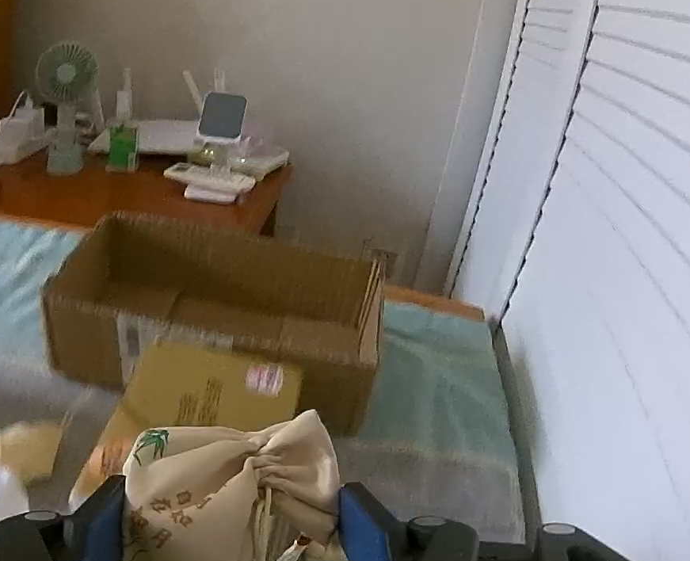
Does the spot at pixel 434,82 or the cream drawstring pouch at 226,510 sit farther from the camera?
spot at pixel 434,82
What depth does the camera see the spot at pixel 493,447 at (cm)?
40.4
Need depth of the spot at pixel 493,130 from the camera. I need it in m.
0.963
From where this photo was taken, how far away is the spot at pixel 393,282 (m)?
1.184
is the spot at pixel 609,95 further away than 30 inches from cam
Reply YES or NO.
NO
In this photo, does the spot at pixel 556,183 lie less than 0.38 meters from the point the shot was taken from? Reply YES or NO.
NO
